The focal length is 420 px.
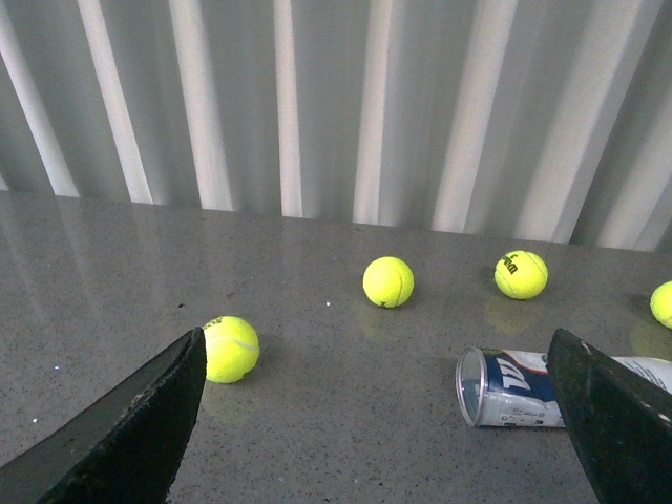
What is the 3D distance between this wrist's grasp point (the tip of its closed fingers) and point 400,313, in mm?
461

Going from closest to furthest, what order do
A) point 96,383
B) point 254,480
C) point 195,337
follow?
point 195,337 → point 254,480 → point 96,383

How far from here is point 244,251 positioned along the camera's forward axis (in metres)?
0.67

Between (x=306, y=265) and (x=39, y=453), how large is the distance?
0.58 metres

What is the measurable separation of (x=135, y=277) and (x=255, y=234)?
0.673 ft

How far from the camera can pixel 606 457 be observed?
0.08m

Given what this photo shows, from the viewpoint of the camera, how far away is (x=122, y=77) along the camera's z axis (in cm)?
66.4

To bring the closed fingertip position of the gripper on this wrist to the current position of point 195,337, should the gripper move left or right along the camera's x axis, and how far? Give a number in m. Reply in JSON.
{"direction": "left", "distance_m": 0.040}

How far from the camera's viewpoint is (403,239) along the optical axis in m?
0.73

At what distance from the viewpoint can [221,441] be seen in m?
0.38

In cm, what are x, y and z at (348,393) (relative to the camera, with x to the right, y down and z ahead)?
(1.3, 13.9, 43.3)

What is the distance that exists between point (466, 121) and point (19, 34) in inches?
28.54

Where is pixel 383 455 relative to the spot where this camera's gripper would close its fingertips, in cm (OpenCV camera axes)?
(3.5, 15.5, 27.3)

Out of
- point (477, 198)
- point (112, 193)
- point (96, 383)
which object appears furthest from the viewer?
point (112, 193)

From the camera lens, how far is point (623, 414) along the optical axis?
7.7 cm

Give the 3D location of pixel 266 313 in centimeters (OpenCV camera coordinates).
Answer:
(-8.8, 7.0, 53.7)

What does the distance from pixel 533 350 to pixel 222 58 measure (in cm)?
60.7

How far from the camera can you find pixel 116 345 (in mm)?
471

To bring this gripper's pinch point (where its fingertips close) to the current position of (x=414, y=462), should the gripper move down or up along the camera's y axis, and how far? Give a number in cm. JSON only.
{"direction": "down", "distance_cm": 16.0}

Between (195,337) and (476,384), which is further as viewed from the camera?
(476,384)

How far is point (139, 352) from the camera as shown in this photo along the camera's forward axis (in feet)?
1.53

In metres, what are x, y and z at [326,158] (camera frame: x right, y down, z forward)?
(-0.016, -0.170, 0.712)

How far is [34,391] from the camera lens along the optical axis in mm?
412

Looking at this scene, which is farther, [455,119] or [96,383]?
[455,119]

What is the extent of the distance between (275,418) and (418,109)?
501 mm

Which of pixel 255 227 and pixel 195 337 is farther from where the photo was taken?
pixel 255 227

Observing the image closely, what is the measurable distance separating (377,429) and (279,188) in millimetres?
483
